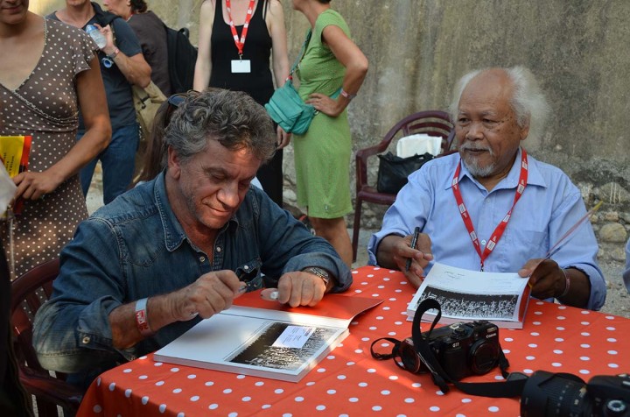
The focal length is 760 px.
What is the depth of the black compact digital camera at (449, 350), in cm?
192.7
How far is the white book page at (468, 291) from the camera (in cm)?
246.3
